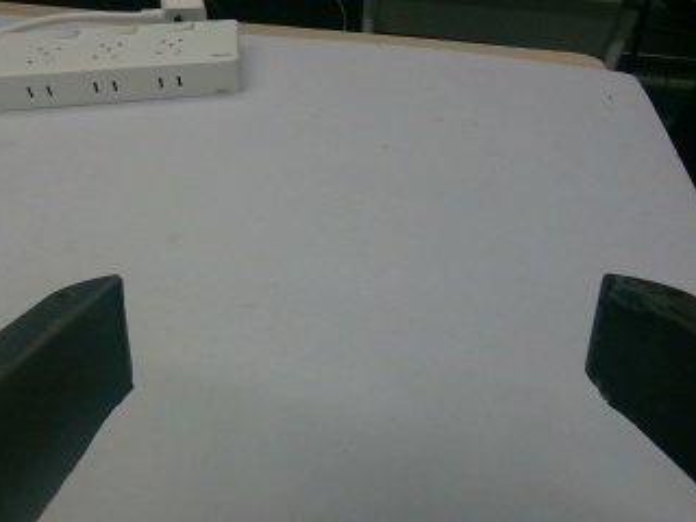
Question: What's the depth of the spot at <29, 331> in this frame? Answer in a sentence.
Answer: As far as I can tell, the spot at <29, 331> is 6.4 cm from the camera.

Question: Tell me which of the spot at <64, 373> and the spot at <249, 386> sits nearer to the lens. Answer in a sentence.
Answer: The spot at <64, 373> and the spot at <249, 386> differ in depth, and the closer of them is the spot at <64, 373>.

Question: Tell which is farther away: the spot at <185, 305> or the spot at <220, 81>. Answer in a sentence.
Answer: Seen from the camera, of the spot at <185, 305> and the spot at <220, 81> the further one is the spot at <220, 81>.

